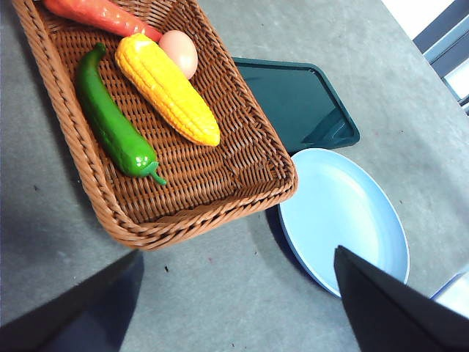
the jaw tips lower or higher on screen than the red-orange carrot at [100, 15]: lower
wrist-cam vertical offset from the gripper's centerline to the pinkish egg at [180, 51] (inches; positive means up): 2.8
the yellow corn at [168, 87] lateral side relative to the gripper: left
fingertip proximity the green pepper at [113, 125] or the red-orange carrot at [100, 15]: green pepper
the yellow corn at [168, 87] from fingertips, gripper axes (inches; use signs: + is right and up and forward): -2.8, 1.5, 8.9
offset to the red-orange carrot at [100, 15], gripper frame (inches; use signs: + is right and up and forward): -5.4, 4.1, 10.0
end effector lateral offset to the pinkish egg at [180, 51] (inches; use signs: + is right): -2.6
